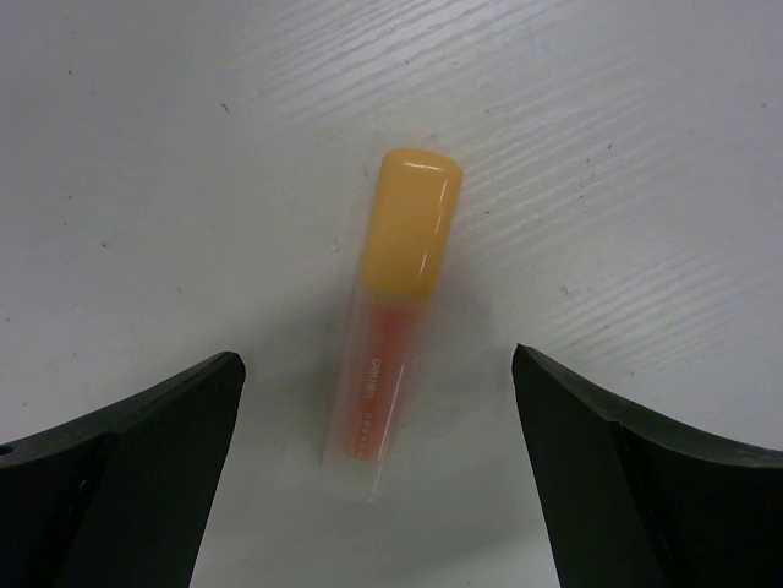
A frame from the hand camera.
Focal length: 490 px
side offset the orange-pink highlighter near (389,332): Right by 0.4 cm
the orange-pink highlighter near (389,332) distance along gripper axis: 0.8 cm
